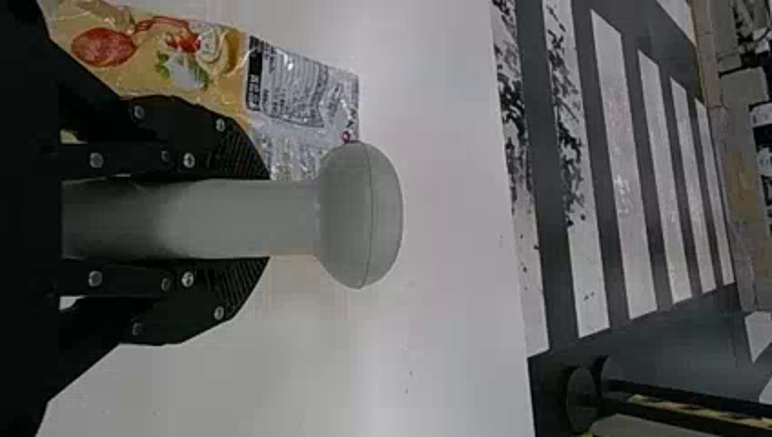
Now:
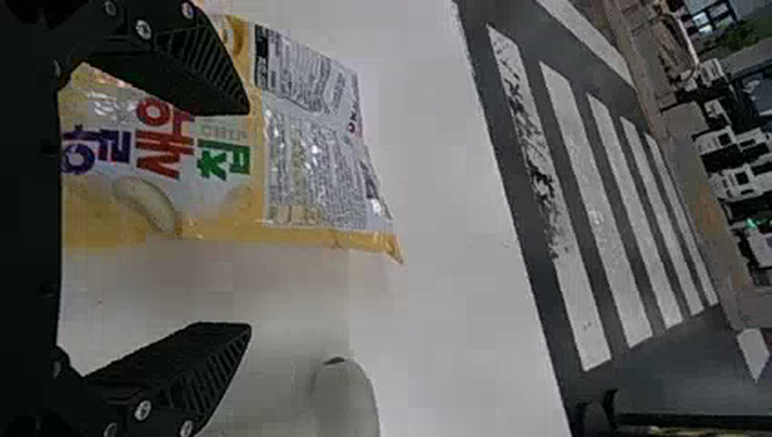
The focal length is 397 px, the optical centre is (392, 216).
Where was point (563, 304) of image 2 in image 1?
[570, 272]
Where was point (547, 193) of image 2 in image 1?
[573, 158]
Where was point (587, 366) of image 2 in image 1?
[582, 333]
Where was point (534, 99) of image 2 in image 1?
[577, 54]
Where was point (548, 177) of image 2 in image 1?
[578, 141]
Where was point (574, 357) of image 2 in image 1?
[571, 323]
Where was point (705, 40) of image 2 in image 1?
out of view
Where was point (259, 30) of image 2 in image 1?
[250, 43]
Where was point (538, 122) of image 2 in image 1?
[577, 81]
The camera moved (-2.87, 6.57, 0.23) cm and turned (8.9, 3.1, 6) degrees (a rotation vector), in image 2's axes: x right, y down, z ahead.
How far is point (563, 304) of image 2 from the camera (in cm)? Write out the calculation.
Same point in image 1: (570, 272)
Lens distortion: small
With the camera's turn undone = (570, 272) rotated by (-8.9, -3.1, -6) degrees = (558, 316)
Shift in y = 316 - 304 = 12 px
Pixels from centre = 316 - 216 = 100 px
Depth = (focal length * move down - pixels from centre * move ahead) / shift = (397 * 6.57 - 100 * 0.23) / 12 = (2608.29 - 23) / 12 = 2585.29 / 12 = 215.4 cm
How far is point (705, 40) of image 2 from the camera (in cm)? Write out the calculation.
Same point in image 1: out of view, so can't triangulate
Depth by eye ≈ 1122.9 cm
